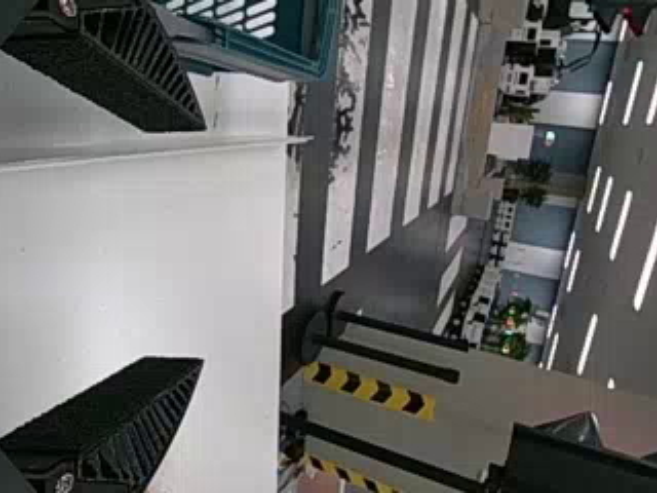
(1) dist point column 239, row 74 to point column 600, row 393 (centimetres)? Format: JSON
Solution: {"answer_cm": 294.2}
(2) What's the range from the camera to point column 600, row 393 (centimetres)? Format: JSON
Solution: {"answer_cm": 257.8}
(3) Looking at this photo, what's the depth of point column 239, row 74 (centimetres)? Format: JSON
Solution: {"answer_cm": 47.1}
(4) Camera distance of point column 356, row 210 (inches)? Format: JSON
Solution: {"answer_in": 116.4}
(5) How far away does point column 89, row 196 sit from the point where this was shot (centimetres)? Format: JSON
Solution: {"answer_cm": 35.1}
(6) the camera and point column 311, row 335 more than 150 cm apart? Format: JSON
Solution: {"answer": true}
